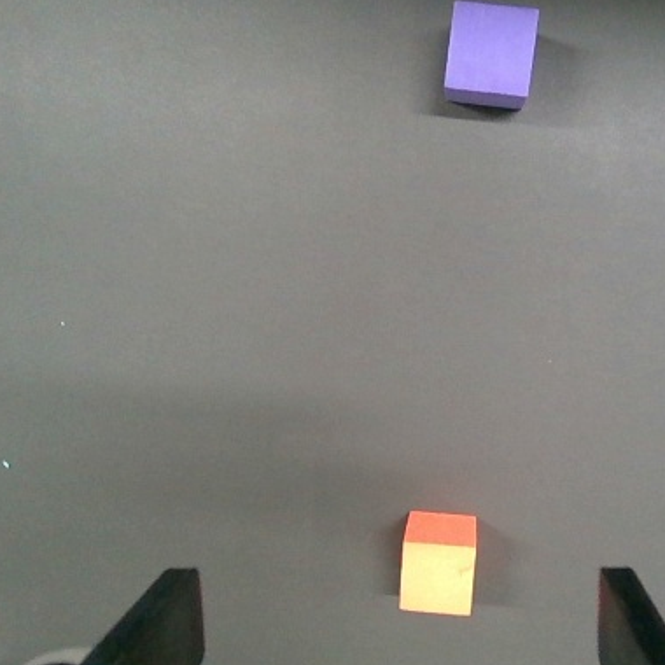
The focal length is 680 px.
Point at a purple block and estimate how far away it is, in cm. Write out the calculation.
Position in the image: (490, 53)
Edges: (448, 50), (533, 60)
Span in pixels = √((533 - 448)² + (60 - 50)²) = 86 px
Physical span ≈ 6.1 cm
Distance from the camera = focal length × physical span / span in pixels = 680 × 6.1 / 86 = 48.2 cm
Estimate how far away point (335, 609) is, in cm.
63.8
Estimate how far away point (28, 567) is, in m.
0.65
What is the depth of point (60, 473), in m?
0.63
